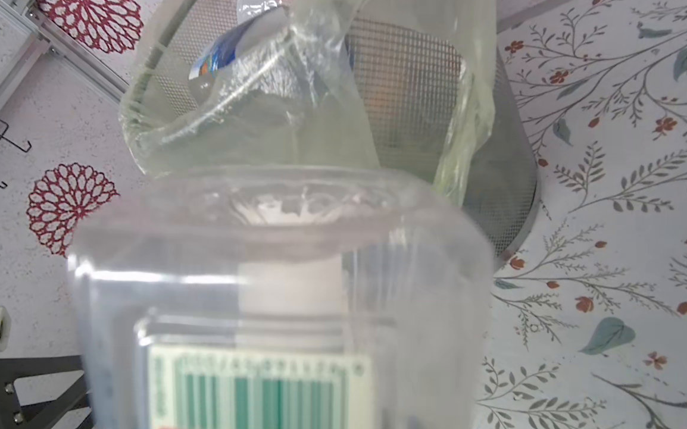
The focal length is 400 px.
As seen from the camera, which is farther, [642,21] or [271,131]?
[642,21]

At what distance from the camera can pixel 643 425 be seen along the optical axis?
28.2 cm

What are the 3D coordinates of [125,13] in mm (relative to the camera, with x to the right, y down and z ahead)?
(-368, -318, 617)

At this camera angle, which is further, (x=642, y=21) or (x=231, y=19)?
(x=642, y=21)

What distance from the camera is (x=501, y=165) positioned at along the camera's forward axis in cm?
32.8

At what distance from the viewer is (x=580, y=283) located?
0.34 meters

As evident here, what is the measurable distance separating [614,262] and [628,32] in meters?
0.22

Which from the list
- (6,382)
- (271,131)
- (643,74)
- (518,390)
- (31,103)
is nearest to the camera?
(271,131)

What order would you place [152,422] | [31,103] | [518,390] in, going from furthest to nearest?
[31,103], [518,390], [152,422]

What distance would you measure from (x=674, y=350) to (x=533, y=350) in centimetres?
7.8

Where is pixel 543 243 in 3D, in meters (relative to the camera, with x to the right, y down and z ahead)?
(0.163, 0.023, 0.369)

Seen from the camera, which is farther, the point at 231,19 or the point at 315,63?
the point at 231,19

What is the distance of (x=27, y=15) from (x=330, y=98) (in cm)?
74.7

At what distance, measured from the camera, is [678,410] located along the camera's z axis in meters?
0.28

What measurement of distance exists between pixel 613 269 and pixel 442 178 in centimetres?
16.5

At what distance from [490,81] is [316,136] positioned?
0.11 metres

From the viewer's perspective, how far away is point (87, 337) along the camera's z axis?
0.06 m

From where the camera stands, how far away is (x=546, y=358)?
0.33 meters

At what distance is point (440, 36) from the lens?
0.20 m

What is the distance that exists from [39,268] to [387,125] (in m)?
0.68

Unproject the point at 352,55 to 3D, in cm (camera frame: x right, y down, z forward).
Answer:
(0.3, -6.4, 17.4)

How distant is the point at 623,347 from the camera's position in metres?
0.31

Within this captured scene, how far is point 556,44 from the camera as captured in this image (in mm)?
463
